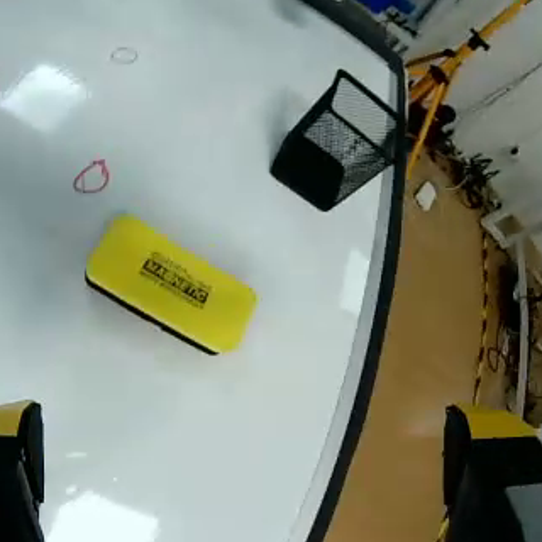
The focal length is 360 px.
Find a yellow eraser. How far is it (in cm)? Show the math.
Position in the image: (139, 268)
Opposite edges: (99, 243), (244, 330)
Size in the image = sqrt((244 - 99)**2 + (330 - 243)**2) = 169 px
Actual size ~ 10.8 cm
Depth = focal length * actual size / size in the image = 360 * 10.8 / 169 = 23.0 cm
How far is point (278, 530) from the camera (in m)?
0.211
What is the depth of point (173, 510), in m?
0.190
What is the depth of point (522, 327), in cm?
169.0
